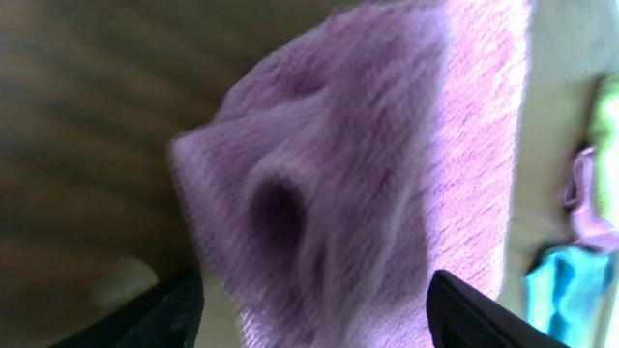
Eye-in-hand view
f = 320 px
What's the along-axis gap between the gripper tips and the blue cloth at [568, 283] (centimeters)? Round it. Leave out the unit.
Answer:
20
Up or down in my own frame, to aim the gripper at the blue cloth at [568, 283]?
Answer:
down
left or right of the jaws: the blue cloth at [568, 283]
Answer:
right
